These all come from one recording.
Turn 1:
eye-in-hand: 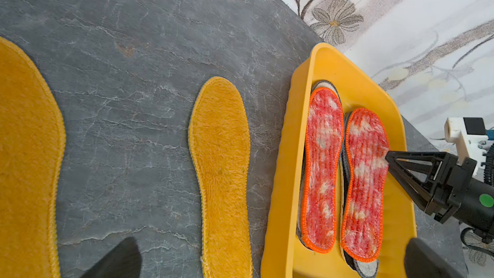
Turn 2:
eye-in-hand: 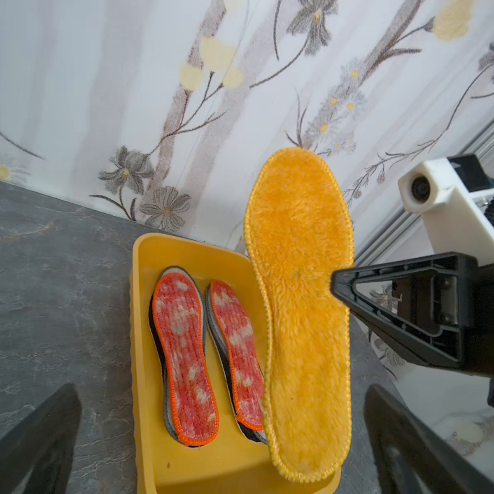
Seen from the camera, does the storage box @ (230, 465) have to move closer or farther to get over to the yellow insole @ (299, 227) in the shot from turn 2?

closer

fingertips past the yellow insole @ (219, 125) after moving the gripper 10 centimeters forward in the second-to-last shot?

no

